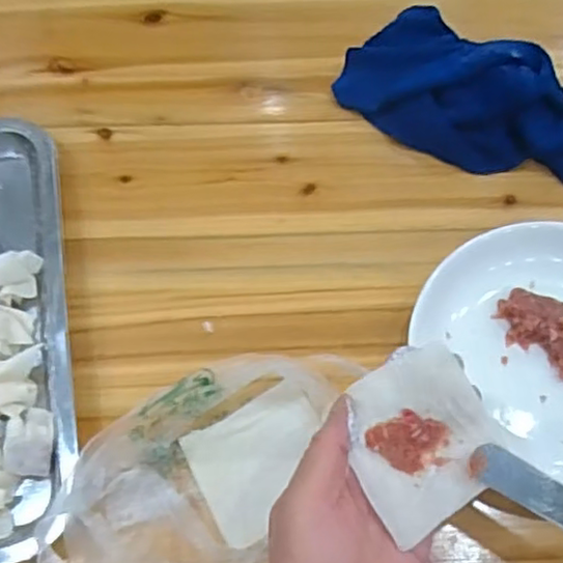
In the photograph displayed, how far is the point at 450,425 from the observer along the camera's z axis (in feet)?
1.075

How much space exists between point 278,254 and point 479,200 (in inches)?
5.79

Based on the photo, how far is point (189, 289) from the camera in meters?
0.465

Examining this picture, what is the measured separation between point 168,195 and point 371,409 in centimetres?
24.1

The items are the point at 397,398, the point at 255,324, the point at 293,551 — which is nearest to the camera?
the point at 293,551

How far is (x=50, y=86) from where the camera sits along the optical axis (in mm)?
546

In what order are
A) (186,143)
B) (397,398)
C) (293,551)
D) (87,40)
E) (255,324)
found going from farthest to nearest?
(87,40), (186,143), (255,324), (397,398), (293,551)

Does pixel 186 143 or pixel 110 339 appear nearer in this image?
pixel 110 339

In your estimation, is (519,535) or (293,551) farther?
(519,535)

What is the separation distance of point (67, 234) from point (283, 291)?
150 mm

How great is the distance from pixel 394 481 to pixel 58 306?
0.242 meters

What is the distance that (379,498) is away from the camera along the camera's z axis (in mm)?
317

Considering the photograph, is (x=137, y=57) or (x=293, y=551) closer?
(x=293, y=551)

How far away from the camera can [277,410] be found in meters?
0.410

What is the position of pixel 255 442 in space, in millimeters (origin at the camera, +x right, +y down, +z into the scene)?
(-15, 96, 401)

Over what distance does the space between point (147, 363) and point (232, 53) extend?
0.856ft

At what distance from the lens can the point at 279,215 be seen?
48.4 cm

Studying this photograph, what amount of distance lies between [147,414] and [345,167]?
228 mm

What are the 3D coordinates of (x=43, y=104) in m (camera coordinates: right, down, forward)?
(-0.172, -0.128, 0.534)

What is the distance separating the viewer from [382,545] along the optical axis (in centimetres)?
30.8

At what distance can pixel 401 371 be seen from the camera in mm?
336

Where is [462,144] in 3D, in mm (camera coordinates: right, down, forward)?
(130, -97, 480)

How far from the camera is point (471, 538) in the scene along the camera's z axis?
0.367 meters
